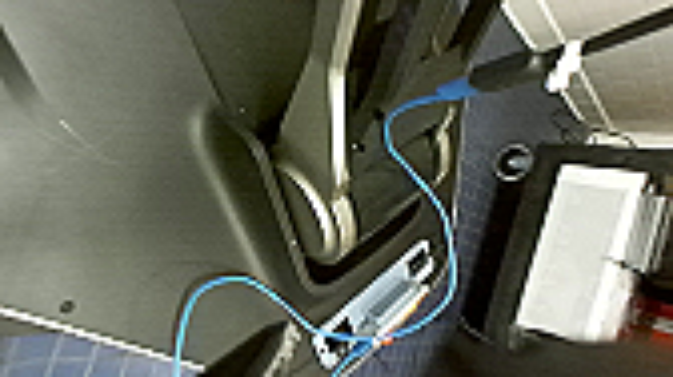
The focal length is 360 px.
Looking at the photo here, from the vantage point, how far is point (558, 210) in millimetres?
1100

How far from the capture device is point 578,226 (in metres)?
1.057

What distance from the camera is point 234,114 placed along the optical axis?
361 mm

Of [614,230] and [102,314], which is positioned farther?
[614,230]

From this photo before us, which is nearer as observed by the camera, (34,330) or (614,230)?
(34,330)

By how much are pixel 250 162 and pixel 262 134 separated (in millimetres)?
78

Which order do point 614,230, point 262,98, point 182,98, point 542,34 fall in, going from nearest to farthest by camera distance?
point 182,98 < point 262,98 < point 614,230 < point 542,34

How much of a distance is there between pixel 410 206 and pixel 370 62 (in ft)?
0.817

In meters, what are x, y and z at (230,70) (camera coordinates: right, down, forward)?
(-0.102, -0.129, 0.360)

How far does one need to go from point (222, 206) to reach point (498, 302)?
1.073m

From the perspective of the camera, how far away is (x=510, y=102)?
4.303ft

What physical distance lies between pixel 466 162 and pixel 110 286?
1.106 m

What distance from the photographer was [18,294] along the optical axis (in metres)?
0.250

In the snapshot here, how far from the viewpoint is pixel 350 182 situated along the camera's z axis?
29.4 centimetres

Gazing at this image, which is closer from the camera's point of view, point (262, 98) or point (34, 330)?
point (34, 330)

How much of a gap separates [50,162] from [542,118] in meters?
1.681

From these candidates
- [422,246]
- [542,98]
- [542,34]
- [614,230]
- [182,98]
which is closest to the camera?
[182,98]

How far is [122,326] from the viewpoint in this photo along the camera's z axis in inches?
11.39

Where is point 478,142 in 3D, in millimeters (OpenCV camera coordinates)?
(497, -190, 1213)

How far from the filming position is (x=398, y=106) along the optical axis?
25.9cm

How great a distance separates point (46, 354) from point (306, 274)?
0.448 meters

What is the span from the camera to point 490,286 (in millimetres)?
1446

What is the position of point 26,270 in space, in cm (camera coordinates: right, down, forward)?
(-21.5, 5.1, 25.2)
